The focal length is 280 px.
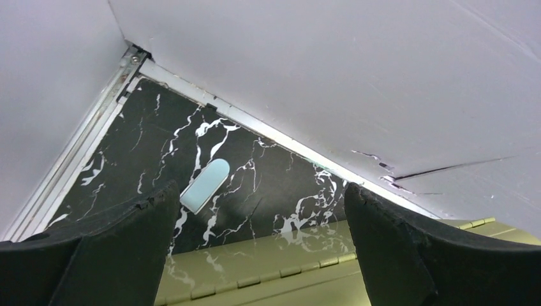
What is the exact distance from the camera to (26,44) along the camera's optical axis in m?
0.21

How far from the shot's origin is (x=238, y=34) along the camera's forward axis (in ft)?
0.79

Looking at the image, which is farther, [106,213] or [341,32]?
[341,32]

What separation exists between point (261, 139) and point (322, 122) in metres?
0.08

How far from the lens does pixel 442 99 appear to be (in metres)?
0.22

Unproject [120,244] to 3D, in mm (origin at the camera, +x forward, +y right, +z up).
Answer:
(87, -46, -28)

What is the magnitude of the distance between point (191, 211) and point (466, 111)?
0.927 feet

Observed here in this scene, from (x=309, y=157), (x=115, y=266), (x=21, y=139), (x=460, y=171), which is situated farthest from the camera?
(x=309, y=157)

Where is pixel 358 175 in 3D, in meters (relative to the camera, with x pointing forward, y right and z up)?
(0.380, 0.129, -0.027)

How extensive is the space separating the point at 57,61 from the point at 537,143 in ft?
1.36

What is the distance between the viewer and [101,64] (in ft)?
1.03

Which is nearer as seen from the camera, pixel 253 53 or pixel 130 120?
pixel 253 53

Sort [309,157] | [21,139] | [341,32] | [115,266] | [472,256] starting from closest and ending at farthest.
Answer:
[472,256], [115,266], [341,32], [21,139], [309,157]

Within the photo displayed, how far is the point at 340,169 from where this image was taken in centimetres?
37.4

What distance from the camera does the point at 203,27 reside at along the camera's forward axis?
252mm

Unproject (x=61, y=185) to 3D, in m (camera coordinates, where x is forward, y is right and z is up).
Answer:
(0.289, -0.216, -0.032)

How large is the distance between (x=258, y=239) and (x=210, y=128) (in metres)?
0.14

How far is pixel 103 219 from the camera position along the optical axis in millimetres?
90

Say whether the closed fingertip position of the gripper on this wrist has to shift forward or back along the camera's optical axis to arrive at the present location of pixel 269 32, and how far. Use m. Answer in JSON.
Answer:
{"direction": "forward", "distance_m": 0.076}

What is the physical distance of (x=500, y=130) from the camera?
222 millimetres

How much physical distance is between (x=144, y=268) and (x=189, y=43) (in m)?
0.24

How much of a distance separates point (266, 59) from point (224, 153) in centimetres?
12.9

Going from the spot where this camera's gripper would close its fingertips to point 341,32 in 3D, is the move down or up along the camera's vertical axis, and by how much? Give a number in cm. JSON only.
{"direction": "up", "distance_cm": 10.6}

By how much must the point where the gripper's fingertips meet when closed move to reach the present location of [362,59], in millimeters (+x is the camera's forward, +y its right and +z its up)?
(62, 77, 92)

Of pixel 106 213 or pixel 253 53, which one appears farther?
pixel 253 53

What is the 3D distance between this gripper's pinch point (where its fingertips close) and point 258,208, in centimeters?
19.2

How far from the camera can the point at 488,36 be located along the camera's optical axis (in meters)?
0.16
